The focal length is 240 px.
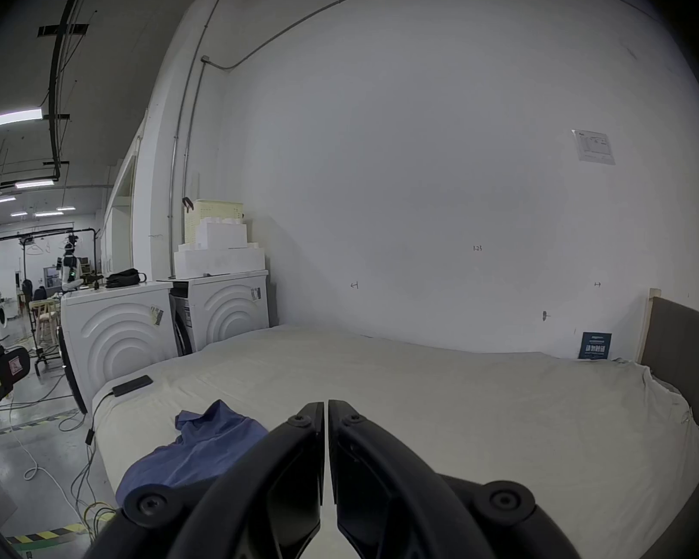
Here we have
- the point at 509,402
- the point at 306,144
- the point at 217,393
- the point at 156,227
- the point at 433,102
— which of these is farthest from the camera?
the point at 156,227

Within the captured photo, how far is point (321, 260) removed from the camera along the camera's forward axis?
1.465 meters

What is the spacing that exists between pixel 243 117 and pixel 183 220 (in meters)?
1.073

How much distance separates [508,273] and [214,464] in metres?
1.233

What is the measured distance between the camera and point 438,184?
3.538 feet

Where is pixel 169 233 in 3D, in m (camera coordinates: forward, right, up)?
(1.672, -1.497, 0.423)

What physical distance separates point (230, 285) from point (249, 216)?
723mm

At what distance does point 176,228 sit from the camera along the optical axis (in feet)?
5.643

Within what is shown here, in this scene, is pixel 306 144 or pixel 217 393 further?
pixel 306 144

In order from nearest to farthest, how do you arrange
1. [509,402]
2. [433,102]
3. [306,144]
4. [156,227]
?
[509,402] → [433,102] → [306,144] → [156,227]

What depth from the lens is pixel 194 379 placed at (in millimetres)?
715

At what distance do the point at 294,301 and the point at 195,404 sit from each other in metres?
1.068

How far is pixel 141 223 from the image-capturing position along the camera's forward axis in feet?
5.525

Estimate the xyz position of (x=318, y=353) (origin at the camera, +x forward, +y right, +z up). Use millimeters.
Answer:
(1004, -132, -314)

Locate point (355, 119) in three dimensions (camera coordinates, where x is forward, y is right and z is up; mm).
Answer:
(1252, 48, 944)

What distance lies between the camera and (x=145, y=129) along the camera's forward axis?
5.697 ft

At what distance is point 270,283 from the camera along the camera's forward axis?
171.4 cm

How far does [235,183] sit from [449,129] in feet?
5.521

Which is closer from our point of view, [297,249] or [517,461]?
[517,461]

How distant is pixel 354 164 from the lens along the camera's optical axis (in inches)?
50.73

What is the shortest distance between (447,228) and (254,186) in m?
1.430

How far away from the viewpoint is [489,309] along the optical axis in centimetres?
101.0

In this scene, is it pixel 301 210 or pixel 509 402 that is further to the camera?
pixel 301 210
